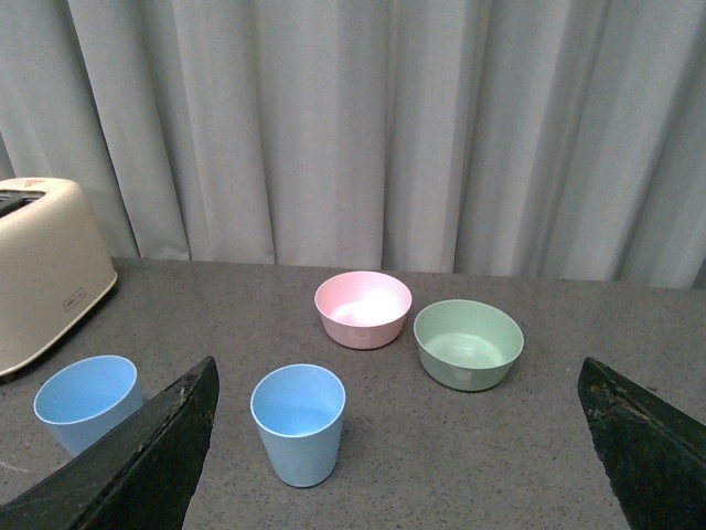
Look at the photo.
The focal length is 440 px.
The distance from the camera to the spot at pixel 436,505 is 0.36 metres.
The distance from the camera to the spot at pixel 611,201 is 0.62 metres.
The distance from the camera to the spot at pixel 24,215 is 0.49 metres.
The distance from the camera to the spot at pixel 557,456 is 0.40 metres.
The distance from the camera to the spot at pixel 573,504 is 0.36 metres.
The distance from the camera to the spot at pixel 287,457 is 0.34 metres.
